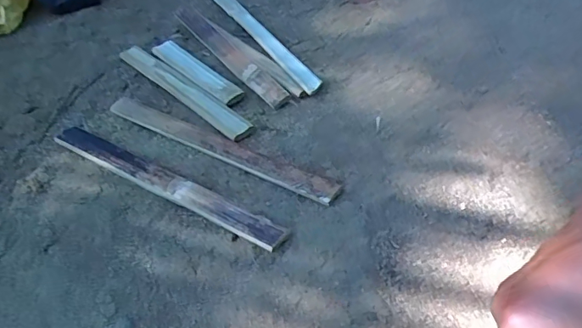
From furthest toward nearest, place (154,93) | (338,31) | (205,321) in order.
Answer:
(338,31), (154,93), (205,321)

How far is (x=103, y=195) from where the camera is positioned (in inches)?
24.53

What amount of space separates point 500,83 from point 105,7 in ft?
2.468

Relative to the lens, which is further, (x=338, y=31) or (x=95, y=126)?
(x=338, y=31)

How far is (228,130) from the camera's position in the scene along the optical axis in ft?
2.280

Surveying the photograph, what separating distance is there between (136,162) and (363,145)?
0.297 m

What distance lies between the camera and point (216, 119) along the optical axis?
2.355 feet

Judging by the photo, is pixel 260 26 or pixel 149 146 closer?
pixel 149 146

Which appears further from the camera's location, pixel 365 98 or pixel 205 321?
pixel 365 98

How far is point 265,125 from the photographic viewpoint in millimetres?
723

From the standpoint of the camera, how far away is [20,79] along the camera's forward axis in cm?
83.2

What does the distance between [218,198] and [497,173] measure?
0.337m

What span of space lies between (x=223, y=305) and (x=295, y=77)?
0.374m

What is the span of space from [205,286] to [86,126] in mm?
355

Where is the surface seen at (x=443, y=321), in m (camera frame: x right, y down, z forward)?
(0.152, 0.157, 0.503)

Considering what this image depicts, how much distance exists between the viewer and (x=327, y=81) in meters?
0.789

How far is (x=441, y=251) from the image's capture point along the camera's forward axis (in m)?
0.558

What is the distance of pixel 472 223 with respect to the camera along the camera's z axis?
57.6 cm

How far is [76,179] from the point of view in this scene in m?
0.652

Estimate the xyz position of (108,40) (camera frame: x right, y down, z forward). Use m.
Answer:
(-0.329, -0.222, 0.911)

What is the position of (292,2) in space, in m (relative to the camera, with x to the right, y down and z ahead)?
(0.002, -0.307, 0.965)

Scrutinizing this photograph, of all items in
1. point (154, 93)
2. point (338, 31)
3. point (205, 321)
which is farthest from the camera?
point (338, 31)

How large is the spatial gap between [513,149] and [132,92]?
55.4 centimetres
